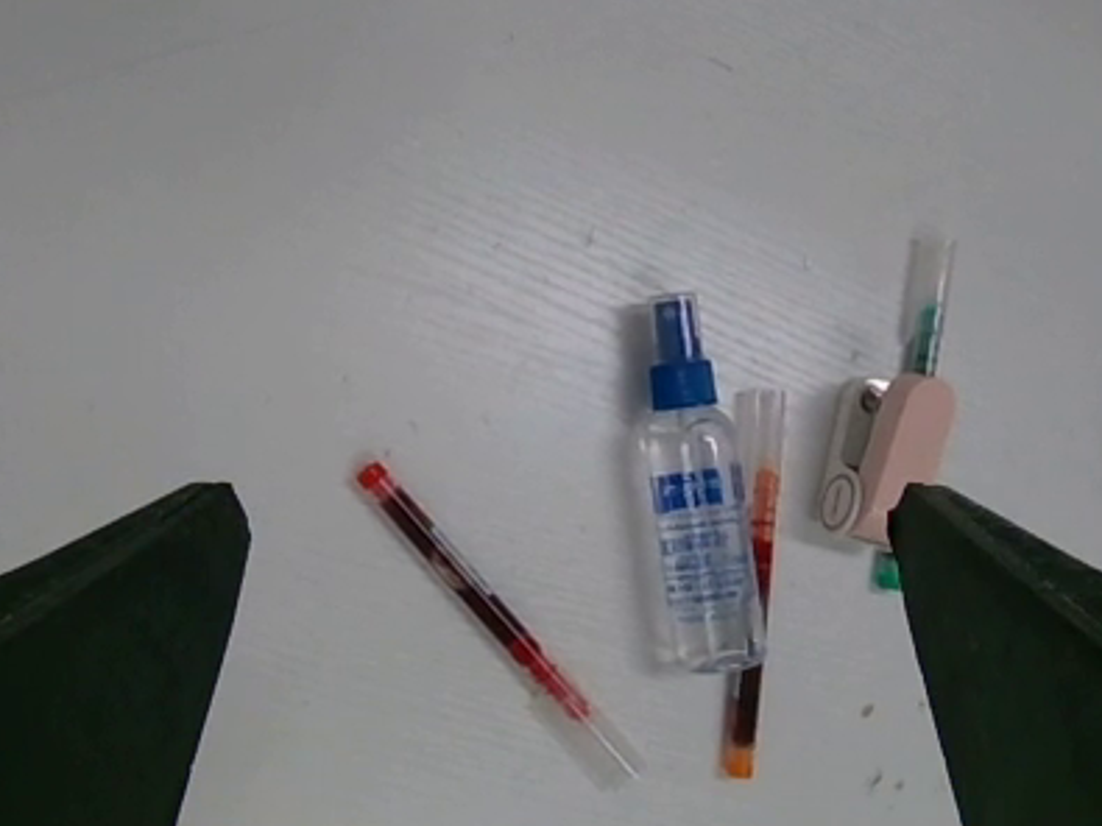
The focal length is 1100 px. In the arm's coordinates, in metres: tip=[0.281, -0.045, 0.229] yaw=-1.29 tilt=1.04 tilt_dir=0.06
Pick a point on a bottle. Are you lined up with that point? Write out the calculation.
Bottle: at (687, 439)
Spot straight below the gripper: (357, 508)
Offset right in the image ≈ 0.108 m
Offset up in the image ≈ 0.024 m
Image right, in the arm's axes = (cos(yaw), sin(yaw)) = (cos(-1.29), sin(-1.29)) = (0.277, -0.961)
Image up, in the arm's axes = (-sin(yaw), cos(yaw)) = (0.961, 0.277)
Move = offset right × image right + offset up × image up = 0.108 × (0.277, -0.961) + 0.024 × (0.961, 0.277) = (0.053, -0.097) m
New position = tip + move = (0.281, -0.045) + (0.053, -0.097) = (0.334, -0.142) m
Distance to move = √(0.053² + (-0.097)²) = 0.111 m
Lined up (within 0.02 m)? 0.111 ≥ 0.02, so no
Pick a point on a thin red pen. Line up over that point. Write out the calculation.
Thin red pen: at (576, 718)
Spot straight below the gripper: (357, 508)
Offset right in the image ≈ 0.075 m
Offset up in the image ≈ -0.072 m
Image right, in the arm's axes = (cos(yaw), sin(yaw)) = (cos(-1.29), sin(-1.29)) = (0.277, -0.961)
Image up, in the arm's axes = (-sin(yaw), cos(yaw)) = (0.961, 0.277)
Move = offset right × image right + offset up × image up = 0.075 × (0.277, -0.961) + (-0.072) × (0.961, 0.277) = (-0.048, -0.092) m
New position = tip + move = (0.281, -0.045) + (-0.048, -0.092) = (0.233, -0.137) m
Distance to move = √((-0.048)² + (-0.092)²) = 0.104 m
Lined up before moving (within 0.02 m)? 0.104 ≥ 0.02, so no
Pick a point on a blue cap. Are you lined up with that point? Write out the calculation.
Blue cap: at (679, 372)
Spot straight below the gripper: (357, 508)
Offset right in the image ≈ 0.105 m
Offset up in the image ≈ 0.047 m
Image right, in the arm's axes = (cos(yaw), sin(yaw)) = (cos(-1.29), sin(-1.29)) = (0.277, -0.961)
Image up, in the arm's axes = (-sin(yaw), cos(yaw)) = (0.961, 0.277)
Move = offset right × image right + offset up × image up = 0.105 × (0.277, -0.961) + 0.047 × (0.961, 0.277) = (0.074, -0.088) m
New position = tip + move = (0.281, -0.045) + (0.074, -0.088) = (0.355, -0.133) m
Distance to move = √(0.074² + (-0.088)²) = 0.115 m
Lined up (within 0.02 m)? 0.115 ≥ 0.02, so no
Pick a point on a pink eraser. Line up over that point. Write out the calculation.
Pink eraser: at (910, 433)
Spot straight below the gripper: (357, 508)
Offset right in the image ≈ 0.189 m
Offset up in the image ≈ 0.027 m
Image right, in the arm's axes = (cos(yaw), sin(yaw)) = (cos(-1.29), sin(-1.29)) = (0.277, -0.961)
Image up, in the arm's axes = (-sin(yaw), cos(yaw)) = (0.961, 0.277)
Move = offset right × image right + offset up × image up = 0.189 × (0.277, -0.961) + 0.027 × (0.961, 0.277) = (0.078, -0.174) m
New position = tip + move = (0.281, -0.045) + (0.078, -0.174) = (0.359, -0.219) m
Distance to move = √(0.078² + (-0.174)²) = 0.191 m
Lined up before moving (within 0.02 m)? 0.191 ≥ 0.02, so no
